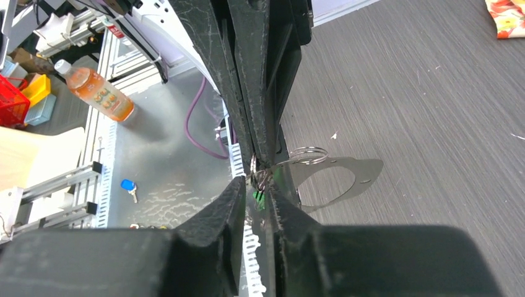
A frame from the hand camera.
Width of the bottle @ (x=88, y=85) greater than 5 centimetres? Answer in JSON.

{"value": true}

please estimate depth for the bottle @ (x=88, y=85)
Give it in cm. Answer in JSON.

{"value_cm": 65.5}

